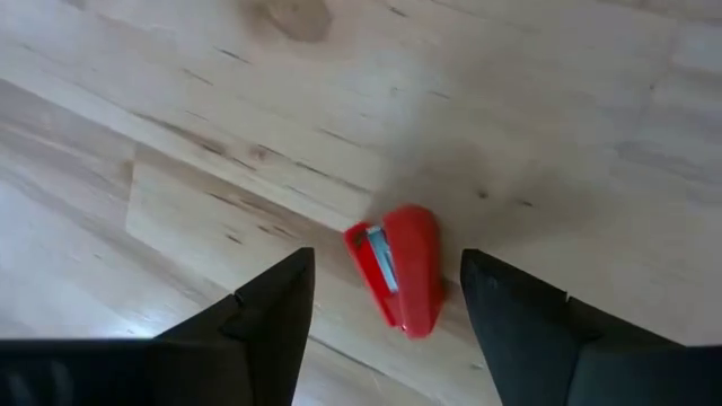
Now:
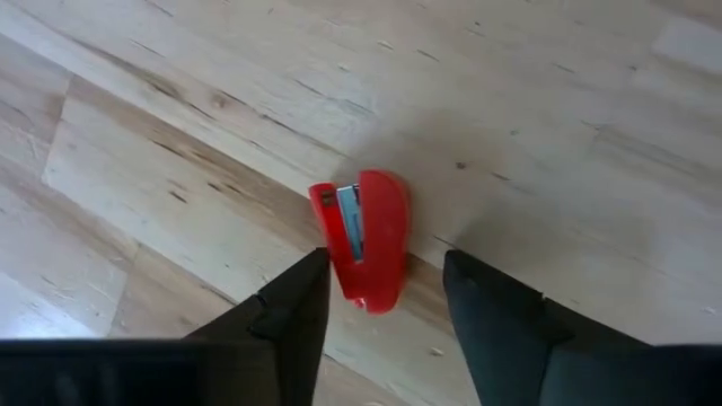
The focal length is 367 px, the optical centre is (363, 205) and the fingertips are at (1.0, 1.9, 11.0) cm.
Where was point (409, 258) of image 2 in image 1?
[444, 284]
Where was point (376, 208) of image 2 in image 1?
[405, 237]
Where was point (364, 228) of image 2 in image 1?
[394, 256]
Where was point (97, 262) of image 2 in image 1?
[172, 294]
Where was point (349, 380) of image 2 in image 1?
[399, 392]
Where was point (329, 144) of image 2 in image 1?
[359, 185]
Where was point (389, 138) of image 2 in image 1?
[413, 175]
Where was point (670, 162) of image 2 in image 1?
[697, 175]
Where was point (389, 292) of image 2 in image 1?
[427, 315]
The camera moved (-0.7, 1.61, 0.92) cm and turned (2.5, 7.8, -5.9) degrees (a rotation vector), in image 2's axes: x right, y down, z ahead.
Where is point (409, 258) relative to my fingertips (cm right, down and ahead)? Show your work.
Same point in image 1: (444, 284)
Lens distortion: small
Corrected for the turn = (444, 284) rotated by (-2.5, -7.8, 5.9) degrees = (384, 305)
Parallax in y = 305 - 258 = 47 px
Pixels from centre = 305 - 205 = 100 px
Depth = (focal length · move down - pixels from centre · move ahead) / parallax = (367 · 1.61 - 100 · 0.92) / 47 = (590.87 - 92) / 47 = 498.87 / 47 = 10.6 cm
Right of the camera = (x - centre x) · depth / focal length = (409 - 363) · 10.6 / 367 = 1.3 cm
Down from the camera = (y - centre y) · depth / focal length = (258 - 205) · 10.6 / 367 = 1.5 cm
Offset = (right, down, depth) - fingertips = (1.3, 1.5, 10.6) - (1.0, 1.9, 11.0) = (0.3, -0.4, -0.4) cm
Between the fingers? yes
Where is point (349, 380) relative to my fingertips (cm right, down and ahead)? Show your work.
Same point in image 1: (399, 392)
Lens distortion: small
Corrected for the turn = (399, 392) rotated by (-2.5, -7.8, 5.9) degrees = (329, 413)
Parallax in y = 413 - 380 = 33 px
Pixels from centre = 413 - 205 = 208 px
Depth = (focal length · move down - pixels from centre · move ahead) / parallax = (367 · 1.61 - 208 · 0.92) / 33 = (590.87 - 191.36) / 33 = 399.51 / 33 = 12.1 cm
Right of the camera = (x - centre x) · depth / focal length = (349 - 363) · 12.1 / 367 = -0.5 cm
Down from the camera = (y - centre y) · depth / focal length = (380 - 205) · 12.1 / 367 = 5.8 cm
Offset = (right, down, depth) - fingertips = (-0.5, 5.8, 12.1) - (1.0, 1.9, 11.0) = (-1.5, 3.9, 1.1) cm
Between the fingers? no
